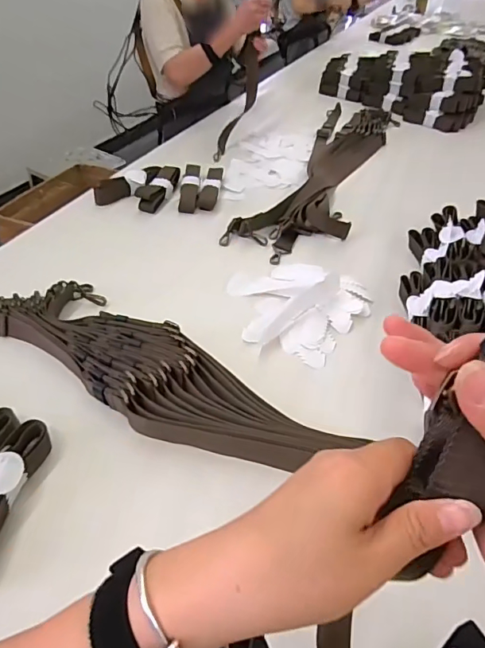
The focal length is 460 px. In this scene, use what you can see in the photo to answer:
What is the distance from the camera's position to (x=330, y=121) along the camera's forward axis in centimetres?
157.1

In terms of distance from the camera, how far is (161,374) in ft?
2.045

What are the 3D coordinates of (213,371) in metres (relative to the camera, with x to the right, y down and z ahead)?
(-0.039, 0.064, 0.632)

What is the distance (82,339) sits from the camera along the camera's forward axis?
0.667 m

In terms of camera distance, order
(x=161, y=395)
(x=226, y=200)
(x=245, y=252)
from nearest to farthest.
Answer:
1. (x=161, y=395)
2. (x=245, y=252)
3. (x=226, y=200)

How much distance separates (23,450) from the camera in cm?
52.8

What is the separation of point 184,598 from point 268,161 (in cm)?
122.4

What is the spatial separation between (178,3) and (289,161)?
0.553 m

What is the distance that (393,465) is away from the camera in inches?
8.72

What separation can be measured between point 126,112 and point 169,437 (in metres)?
1.490

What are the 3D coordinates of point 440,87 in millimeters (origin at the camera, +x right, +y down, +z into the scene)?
(700, -835, 1647)

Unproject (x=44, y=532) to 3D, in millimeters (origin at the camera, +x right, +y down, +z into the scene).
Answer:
(-212, 224, 500)

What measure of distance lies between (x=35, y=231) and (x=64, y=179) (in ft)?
2.014

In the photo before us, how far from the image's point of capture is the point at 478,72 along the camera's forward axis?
1.718m

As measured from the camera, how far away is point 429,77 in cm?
168.0

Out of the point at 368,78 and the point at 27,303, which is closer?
the point at 27,303

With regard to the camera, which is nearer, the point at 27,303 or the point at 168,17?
the point at 27,303

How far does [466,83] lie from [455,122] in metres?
0.204

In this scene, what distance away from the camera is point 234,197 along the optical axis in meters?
1.126

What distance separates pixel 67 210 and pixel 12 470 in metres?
0.684

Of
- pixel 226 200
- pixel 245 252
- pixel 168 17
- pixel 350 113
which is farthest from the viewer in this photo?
pixel 350 113

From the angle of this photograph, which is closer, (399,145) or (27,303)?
(27,303)

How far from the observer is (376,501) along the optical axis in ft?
0.689
